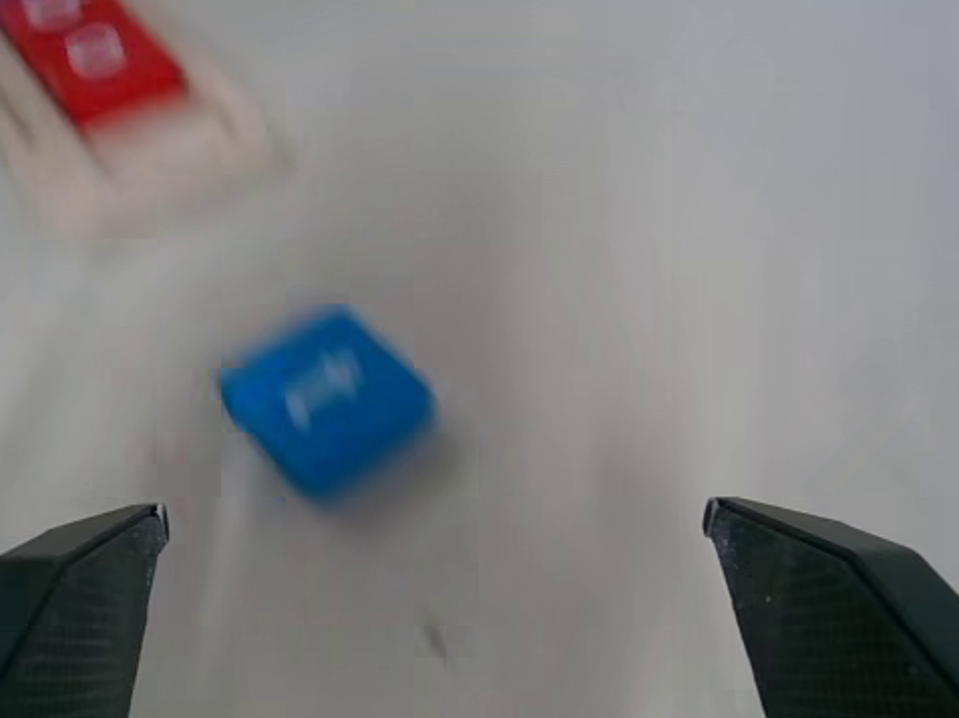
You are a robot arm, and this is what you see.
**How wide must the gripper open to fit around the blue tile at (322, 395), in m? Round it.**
Best guess: 0.03 meters.

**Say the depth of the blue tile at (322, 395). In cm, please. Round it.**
The depth is 16 centimeters.

